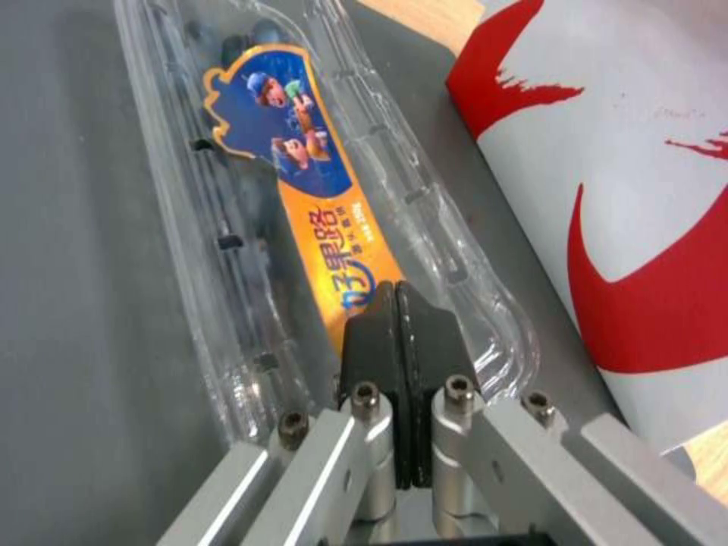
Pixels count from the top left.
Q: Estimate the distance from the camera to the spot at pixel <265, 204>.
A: approximately 16.3 centimetres
